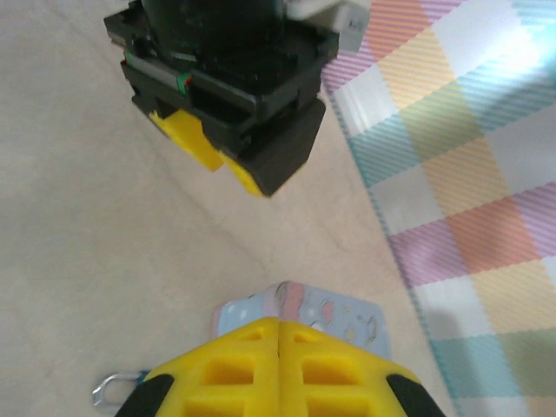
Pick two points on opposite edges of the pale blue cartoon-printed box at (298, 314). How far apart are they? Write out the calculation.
Real size: about 13.5 cm
Edge pixels: (223, 305), (385, 325)
Size in the image = sqrt((385 - 223)^2 + (325 - 305)^2) = 163 px
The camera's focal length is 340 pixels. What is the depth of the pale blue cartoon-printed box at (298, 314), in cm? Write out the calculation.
Distance = focal length * real size / size in the image = 340 * 13.5 / 163 = 28.2 cm
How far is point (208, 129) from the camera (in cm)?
14.2
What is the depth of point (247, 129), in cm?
13.7
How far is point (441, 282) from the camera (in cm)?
50.8
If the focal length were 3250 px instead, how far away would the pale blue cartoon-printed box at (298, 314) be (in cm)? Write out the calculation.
Distance = focal length * real size / size in the image = 3250 * 13.5 / 163 = 269.2 cm
